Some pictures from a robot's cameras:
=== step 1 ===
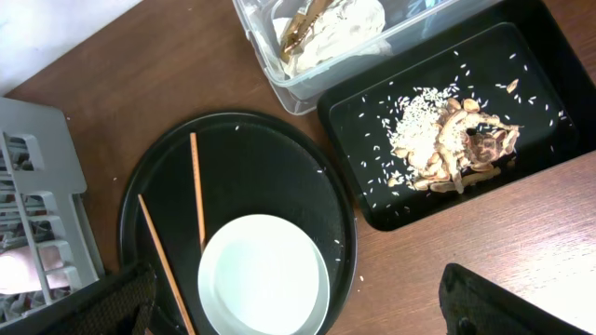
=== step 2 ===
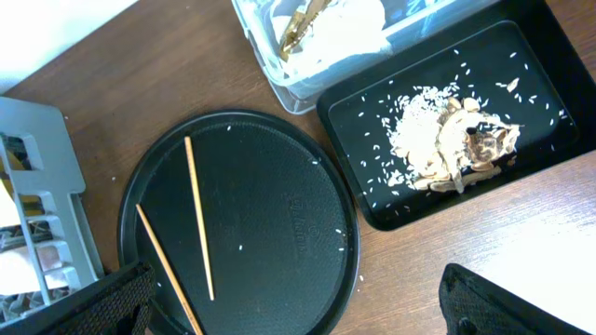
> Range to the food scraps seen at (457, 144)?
14.1 in
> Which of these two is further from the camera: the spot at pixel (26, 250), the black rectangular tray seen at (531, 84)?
the spot at pixel (26, 250)
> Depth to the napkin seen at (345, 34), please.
14.7 in
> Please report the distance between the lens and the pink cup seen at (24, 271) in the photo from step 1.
15.7 in
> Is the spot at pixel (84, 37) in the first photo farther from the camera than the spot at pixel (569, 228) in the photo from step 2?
yep
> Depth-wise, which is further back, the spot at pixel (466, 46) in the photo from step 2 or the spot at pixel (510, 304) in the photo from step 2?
the spot at pixel (466, 46) in the photo from step 2
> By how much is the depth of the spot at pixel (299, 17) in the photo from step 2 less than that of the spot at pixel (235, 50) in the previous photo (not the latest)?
2.4 in
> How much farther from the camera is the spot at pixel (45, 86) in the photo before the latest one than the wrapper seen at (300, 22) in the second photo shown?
6.1 in
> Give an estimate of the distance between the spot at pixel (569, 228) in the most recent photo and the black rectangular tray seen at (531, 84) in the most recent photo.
6.7 in
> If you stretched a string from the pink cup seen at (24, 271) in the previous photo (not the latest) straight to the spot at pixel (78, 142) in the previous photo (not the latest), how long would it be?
8.6 in
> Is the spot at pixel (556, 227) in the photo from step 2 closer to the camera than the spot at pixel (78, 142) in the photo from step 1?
yep
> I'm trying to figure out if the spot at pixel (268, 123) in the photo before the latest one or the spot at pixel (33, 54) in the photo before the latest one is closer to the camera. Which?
the spot at pixel (268, 123) in the photo before the latest one
